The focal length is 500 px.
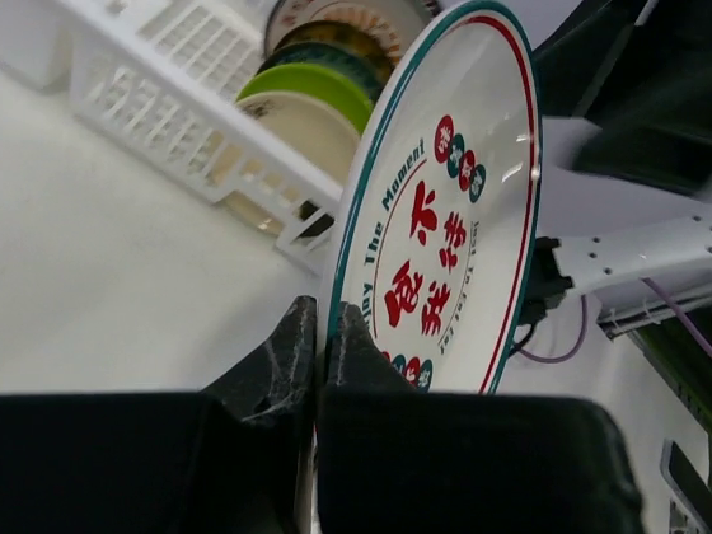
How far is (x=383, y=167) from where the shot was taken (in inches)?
6.31

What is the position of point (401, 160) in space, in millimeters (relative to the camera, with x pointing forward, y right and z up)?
(171, 15, 36)

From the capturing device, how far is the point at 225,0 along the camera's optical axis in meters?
0.591

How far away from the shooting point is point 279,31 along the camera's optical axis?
52.1 centimetres

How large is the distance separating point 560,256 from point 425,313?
0.364 meters

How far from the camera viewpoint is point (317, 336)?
0.119m

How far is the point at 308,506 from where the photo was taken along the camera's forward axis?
104 millimetres

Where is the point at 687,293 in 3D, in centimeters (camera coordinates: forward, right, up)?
(72.9, 48.2, -3.8)

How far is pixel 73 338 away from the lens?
36.8cm

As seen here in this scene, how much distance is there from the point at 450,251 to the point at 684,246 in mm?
402

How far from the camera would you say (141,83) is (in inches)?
15.14

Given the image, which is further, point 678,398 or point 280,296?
point 678,398

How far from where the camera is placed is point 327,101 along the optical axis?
44.7 centimetres

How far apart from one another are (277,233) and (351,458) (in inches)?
18.73

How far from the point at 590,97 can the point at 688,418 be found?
2.965 feet

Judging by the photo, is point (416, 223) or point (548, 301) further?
point (548, 301)

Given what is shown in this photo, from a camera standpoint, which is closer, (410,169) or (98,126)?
(410,169)

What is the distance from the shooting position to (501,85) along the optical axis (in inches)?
8.14

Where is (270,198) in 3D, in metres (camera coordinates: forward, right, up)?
(0.442, -0.076, 0.061)

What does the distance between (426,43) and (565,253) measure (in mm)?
443

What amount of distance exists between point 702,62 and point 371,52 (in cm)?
34.4

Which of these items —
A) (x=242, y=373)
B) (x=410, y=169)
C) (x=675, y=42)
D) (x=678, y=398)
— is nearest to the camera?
(x=242, y=373)

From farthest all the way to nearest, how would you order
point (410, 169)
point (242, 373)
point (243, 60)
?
point (243, 60)
point (410, 169)
point (242, 373)
